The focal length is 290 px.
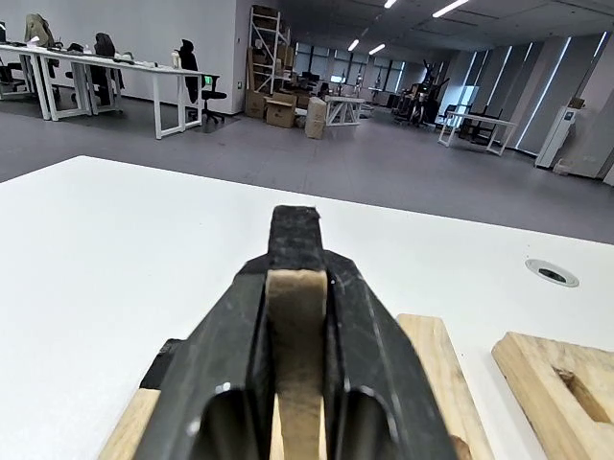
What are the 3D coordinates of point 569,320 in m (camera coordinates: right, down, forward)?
(0.259, 0.075, 0.285)

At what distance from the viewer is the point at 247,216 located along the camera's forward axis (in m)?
0.365

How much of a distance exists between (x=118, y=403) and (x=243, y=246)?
17.5 centimetres

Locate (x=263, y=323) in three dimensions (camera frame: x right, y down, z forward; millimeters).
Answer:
(-9, 17, 63)

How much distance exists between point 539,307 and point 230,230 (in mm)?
336

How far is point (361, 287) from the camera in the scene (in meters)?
0.071

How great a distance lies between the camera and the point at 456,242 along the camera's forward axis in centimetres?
39.7

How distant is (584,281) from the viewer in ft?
1.183

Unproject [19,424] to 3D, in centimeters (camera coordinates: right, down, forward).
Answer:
(-14.1, 8.8, 13.8)

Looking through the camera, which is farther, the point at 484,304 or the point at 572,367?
the point at 484,304

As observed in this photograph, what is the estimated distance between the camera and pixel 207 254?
0.931 ft

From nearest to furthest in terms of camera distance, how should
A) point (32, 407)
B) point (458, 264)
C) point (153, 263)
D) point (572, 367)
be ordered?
point (32, 407) → point (572, 367) → point (153, 263) → point (458, 264)

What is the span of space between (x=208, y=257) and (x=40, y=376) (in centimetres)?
14.4

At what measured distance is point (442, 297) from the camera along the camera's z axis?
0.934 ft

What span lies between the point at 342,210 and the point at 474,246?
186 mm

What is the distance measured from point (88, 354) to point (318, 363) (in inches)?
6.97

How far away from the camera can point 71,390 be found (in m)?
0.157

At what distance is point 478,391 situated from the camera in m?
0.195

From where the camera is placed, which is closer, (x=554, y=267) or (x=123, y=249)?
(x=123, y=249)

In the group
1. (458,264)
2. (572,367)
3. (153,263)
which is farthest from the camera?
(458,264)

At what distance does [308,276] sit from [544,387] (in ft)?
0.659

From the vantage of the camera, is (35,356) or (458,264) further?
(458,264)

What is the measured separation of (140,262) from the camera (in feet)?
0.849
